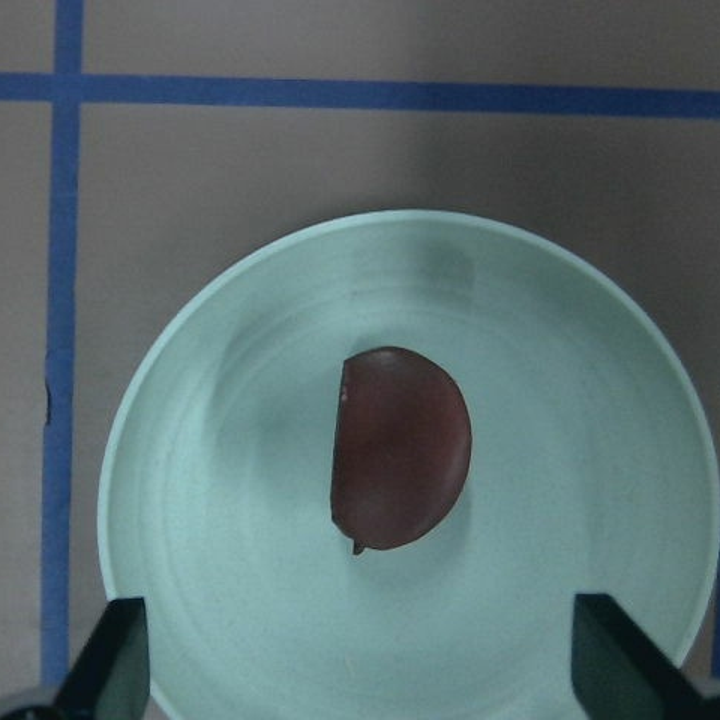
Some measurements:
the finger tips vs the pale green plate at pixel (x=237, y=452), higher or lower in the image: lower
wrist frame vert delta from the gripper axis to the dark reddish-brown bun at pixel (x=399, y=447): up by 27 mm
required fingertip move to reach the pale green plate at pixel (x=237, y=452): left by 35 mm / up by 17 mm / forward by 85 mm
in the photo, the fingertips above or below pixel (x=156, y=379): below
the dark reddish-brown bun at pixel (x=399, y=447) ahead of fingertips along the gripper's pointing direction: 49 mm
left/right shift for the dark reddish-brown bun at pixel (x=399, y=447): right by 17 mm
